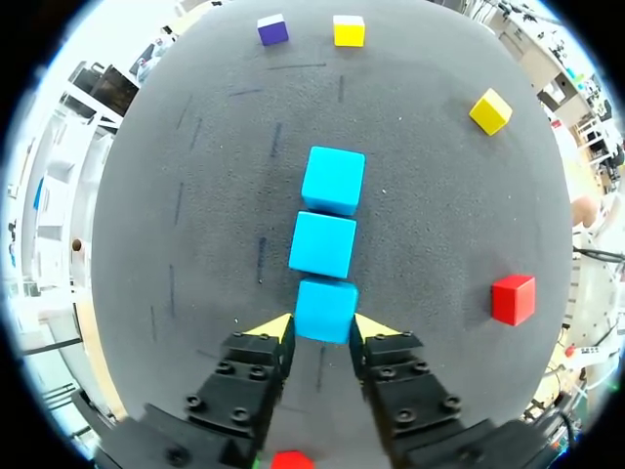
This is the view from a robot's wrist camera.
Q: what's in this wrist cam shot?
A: A robot gripper is closing around one of a row of three blue cubes on a dark grey surface, with a few other coloured blocks scattered around.
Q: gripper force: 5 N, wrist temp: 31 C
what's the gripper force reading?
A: The gripper force is 5 N.
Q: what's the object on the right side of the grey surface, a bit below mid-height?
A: A red cube
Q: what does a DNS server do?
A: It translates domain names into IP addresses.
Q: does point (338, 376) exceed 10 cm in distance from the camera
A: Yes
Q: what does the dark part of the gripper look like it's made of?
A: Black plastic or metal
